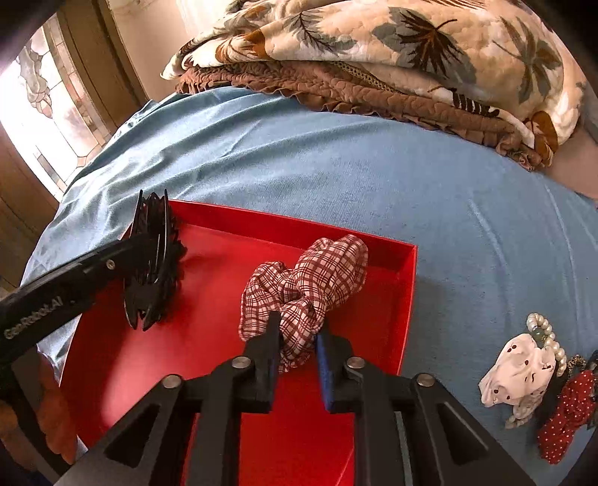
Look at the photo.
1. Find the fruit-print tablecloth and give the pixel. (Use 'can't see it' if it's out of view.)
can't see it
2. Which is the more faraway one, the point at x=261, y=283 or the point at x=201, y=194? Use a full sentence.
Between the point at x=261, y=283 and the point at x=201, y=194, the one lying at greater depth is the point at x=201, y=194.
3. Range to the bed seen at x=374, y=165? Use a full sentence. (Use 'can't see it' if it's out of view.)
The bed seen at x=374, y=165 lies at roughly 22.2 centimetres from the camera.
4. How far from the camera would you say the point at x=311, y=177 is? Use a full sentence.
The point at x=311, y=177 sits 22.1 centimetres from the camera.
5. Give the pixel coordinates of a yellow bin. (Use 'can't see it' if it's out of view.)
can't see it
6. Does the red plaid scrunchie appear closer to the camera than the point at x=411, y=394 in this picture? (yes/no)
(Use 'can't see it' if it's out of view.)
No.
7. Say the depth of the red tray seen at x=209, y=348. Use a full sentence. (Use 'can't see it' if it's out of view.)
In camera coordinates, the red tray seen at x=209, y=348 has a depth of 14.4 centimetres.
